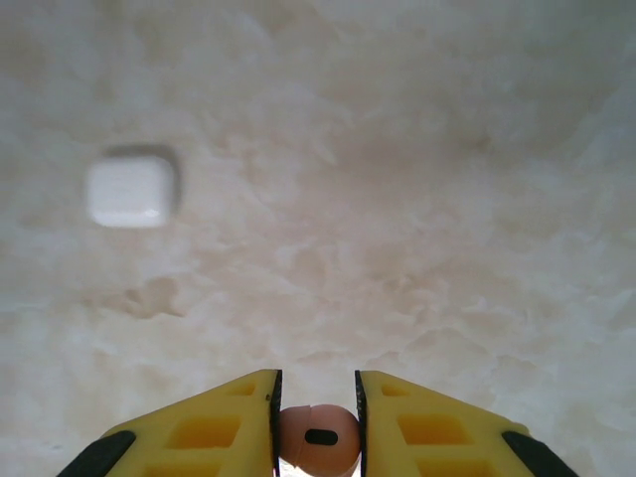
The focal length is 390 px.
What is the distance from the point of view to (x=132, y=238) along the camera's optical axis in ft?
0.852

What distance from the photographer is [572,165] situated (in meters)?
0.201

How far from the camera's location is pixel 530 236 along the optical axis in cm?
20.5

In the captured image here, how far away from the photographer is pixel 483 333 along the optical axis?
0.208 metres

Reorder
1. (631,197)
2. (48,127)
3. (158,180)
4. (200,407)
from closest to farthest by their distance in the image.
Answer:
(200,407)
(631,197)
(158,180)
(48,127)

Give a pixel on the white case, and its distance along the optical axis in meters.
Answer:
[131,189], 0.238 meters

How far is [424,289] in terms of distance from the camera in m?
0.216

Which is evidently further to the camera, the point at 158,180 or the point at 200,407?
the point at 158,180

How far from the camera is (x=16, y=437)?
27.5 centimetres

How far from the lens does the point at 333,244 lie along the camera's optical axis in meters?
0.228

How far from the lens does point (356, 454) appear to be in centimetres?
8.7

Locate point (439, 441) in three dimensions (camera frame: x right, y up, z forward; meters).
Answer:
(0.022, -0.037, 0.072)

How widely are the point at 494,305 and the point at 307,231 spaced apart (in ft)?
0.364

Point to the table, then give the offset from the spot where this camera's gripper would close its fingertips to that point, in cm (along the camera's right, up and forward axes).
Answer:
(447,199), offset (7.1, 5.9, 12.2)

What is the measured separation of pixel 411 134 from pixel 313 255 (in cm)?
8.9

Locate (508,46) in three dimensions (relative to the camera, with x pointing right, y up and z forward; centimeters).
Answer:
(10.3, 10.7, 21.0)

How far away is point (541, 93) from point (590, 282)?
0.334 feet

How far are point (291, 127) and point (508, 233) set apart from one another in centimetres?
13.7

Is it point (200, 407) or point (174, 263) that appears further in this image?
point (174, 263)
